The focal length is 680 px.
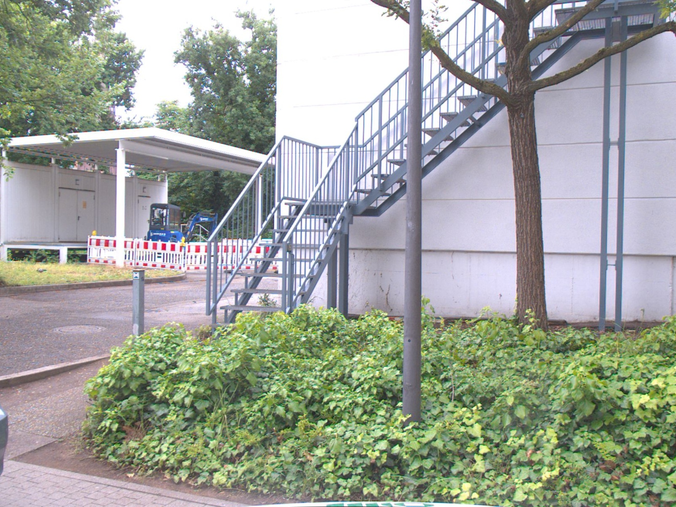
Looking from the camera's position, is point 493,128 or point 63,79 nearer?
point 493,128

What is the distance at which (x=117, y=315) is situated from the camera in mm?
11882

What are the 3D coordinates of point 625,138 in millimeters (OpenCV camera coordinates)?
(3925, -1496, 9275)

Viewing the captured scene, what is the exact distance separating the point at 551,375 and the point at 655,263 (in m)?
5.50

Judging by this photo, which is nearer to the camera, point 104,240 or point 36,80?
point 36,80

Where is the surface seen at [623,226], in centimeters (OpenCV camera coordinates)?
(372, -34, 884)

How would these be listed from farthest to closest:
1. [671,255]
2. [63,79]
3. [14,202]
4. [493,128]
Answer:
[14,202] > [63,79] > [493,128] > [671,255]

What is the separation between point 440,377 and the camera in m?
4.76

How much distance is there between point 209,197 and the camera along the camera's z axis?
45985 millimetres

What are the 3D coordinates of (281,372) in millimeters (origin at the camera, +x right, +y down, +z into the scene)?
(-409, 814, 4907)

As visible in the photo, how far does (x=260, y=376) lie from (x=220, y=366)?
0.90ft

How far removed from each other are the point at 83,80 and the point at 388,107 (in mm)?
7596

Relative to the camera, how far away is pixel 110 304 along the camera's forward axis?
14.0 m

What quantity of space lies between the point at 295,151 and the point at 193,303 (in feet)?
14.7

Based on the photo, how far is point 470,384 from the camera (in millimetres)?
4389

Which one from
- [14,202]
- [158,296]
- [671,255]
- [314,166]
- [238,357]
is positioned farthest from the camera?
[14,202]

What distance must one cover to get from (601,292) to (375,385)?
631 centimetres

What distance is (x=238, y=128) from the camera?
123ft

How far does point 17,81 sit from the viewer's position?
542 inches

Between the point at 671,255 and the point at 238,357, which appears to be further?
the point at 671,255

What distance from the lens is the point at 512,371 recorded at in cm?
498

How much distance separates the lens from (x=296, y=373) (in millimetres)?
4780

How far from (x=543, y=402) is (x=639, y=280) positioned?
6345 millimetres
